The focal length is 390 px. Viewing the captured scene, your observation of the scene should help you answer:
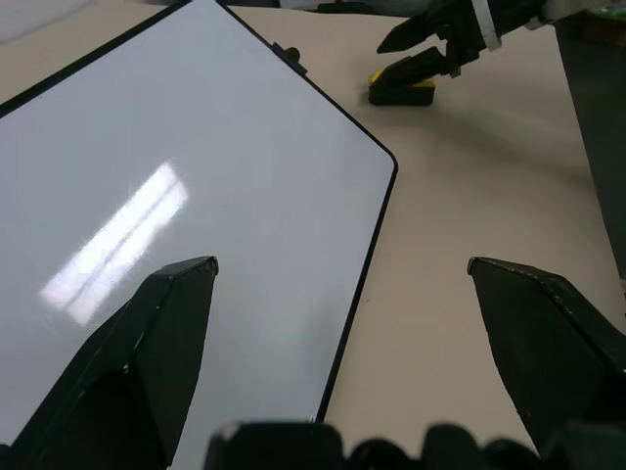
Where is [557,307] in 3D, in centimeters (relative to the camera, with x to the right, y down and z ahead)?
(4.4, 1.3, 7.0)

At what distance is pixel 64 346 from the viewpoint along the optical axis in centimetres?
14.2

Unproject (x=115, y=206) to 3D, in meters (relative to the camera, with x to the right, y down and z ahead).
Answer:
(-0.089, -0.015, 0.171)

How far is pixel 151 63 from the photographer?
0.212 m

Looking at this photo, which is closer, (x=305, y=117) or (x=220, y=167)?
(x=220, y=167)

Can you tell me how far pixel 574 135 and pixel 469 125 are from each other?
97 millimetres

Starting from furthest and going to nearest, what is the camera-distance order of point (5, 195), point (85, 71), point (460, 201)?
point (460, 201), point (85, 71), point (5, 195)

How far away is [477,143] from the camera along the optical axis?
353 mm

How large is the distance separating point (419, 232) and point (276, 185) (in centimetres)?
11.3

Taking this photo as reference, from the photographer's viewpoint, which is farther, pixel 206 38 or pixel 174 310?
pixel 206 38

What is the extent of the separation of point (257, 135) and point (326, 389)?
0.152 metres

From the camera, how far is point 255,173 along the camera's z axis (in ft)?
0.741

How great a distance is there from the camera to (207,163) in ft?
0.685

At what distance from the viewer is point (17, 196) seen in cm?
15.0

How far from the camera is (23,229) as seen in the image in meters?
0.147

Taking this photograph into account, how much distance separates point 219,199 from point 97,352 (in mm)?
149

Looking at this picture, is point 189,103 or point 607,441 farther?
point 189,103

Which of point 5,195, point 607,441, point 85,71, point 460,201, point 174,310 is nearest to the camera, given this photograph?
point 607,441

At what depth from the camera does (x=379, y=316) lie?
23.5 centimetres

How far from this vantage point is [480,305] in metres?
0.100

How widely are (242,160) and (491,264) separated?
6.42 inches

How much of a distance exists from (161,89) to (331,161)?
115 mm

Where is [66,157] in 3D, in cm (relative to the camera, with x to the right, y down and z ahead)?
(-10.8, -3.6, 16.6)
